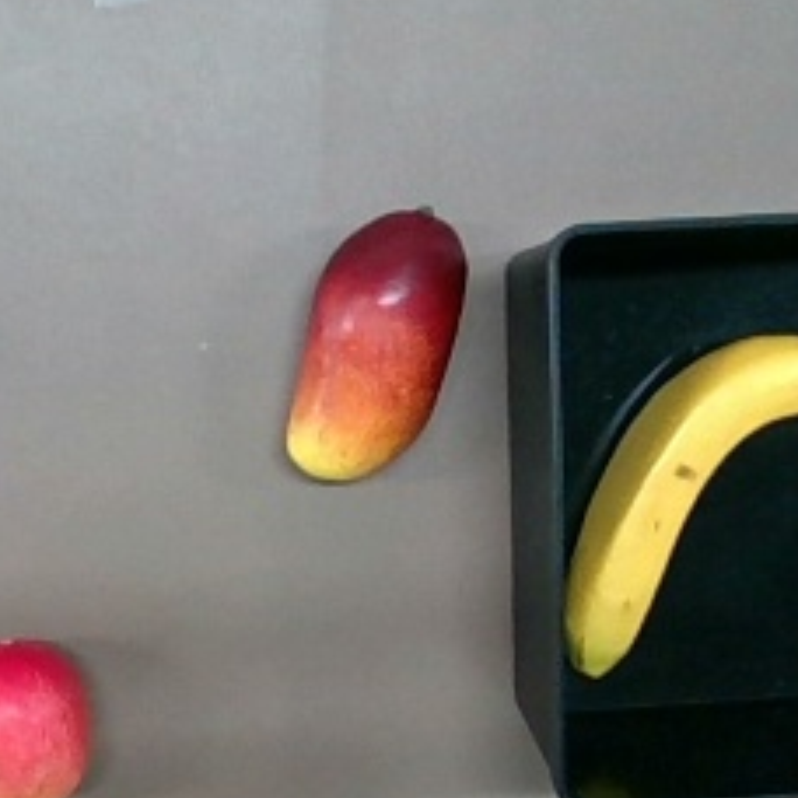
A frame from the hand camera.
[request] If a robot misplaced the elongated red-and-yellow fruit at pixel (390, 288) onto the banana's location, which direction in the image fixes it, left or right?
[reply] Left
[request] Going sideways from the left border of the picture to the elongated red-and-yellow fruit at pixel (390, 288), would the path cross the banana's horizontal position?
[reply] No
